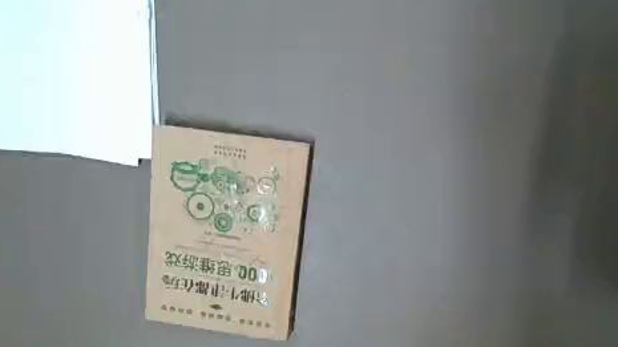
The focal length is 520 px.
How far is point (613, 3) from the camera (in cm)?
51.7
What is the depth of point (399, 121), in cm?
55.5
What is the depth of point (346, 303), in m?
0.602
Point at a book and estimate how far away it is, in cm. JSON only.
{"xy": [227, 192], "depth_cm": 56.7}
